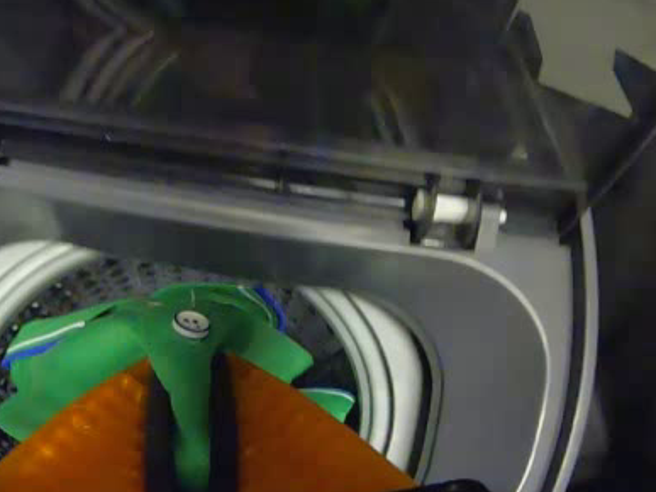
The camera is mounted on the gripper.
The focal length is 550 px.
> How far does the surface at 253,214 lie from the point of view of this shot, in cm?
26.4 cm or so.
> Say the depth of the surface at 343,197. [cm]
Roughly 27.6 cm from the viewpoint.
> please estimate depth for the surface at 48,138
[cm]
About 25.1 cm from the camera.
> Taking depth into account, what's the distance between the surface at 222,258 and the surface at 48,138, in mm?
About 119 mm, straight-line.
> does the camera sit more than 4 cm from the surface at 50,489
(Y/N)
Y
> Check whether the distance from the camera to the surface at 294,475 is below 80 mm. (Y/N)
N
